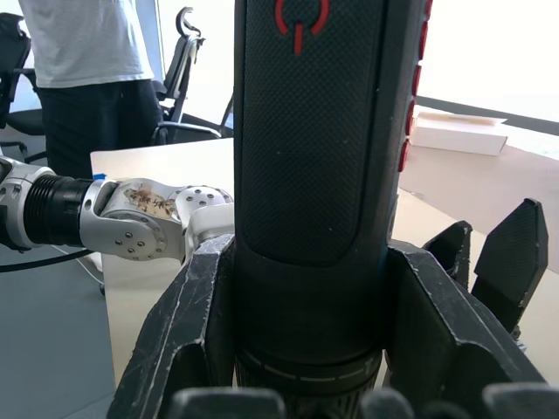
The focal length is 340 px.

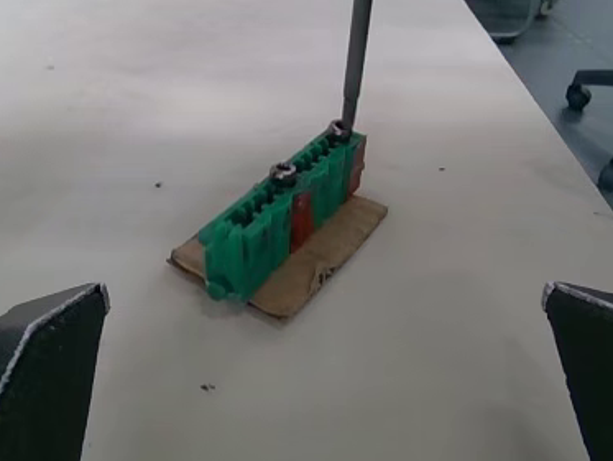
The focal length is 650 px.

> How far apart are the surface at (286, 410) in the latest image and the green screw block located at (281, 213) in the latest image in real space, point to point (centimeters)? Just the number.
3.6
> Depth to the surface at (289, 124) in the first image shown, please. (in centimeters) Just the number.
6.0
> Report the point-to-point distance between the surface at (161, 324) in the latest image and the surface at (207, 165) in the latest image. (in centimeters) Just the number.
5.1
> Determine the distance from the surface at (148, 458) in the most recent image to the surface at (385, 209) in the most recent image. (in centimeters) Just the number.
7.5
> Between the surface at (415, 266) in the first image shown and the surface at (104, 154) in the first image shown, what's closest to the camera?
surface at (415, 266) in the first image shown
